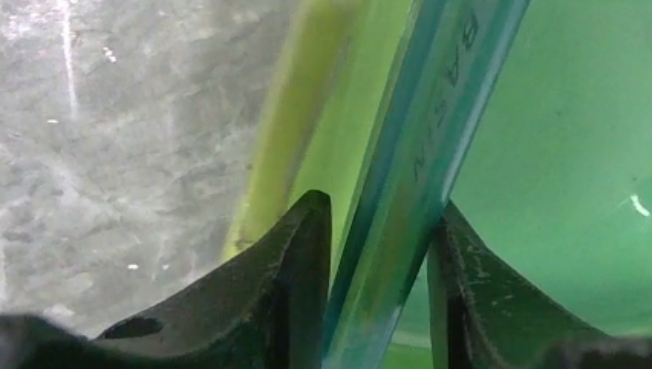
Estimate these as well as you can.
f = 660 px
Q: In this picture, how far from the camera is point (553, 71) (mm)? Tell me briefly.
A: The z-distance from the camera to point (553, 71) is 209 millimetres.
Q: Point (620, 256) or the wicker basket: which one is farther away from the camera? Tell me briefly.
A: I can't find the wicker basket in this picture.
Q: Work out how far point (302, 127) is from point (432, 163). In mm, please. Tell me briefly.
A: The segment joining point (302, 127) and point (432, 163) has a length of 112 millimetres.
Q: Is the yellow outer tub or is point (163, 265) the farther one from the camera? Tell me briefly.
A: Looking at the yellow outer tub and point (163, 265), the one further back is point (163, 265).
